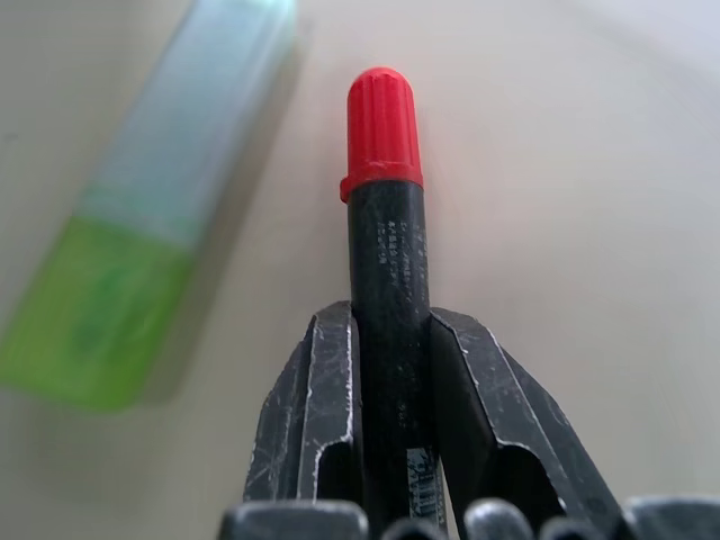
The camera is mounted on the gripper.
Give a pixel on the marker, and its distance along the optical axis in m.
(x=384, y=225), 0.094 meters
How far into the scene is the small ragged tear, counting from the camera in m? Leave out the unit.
no small ragged tear in this image
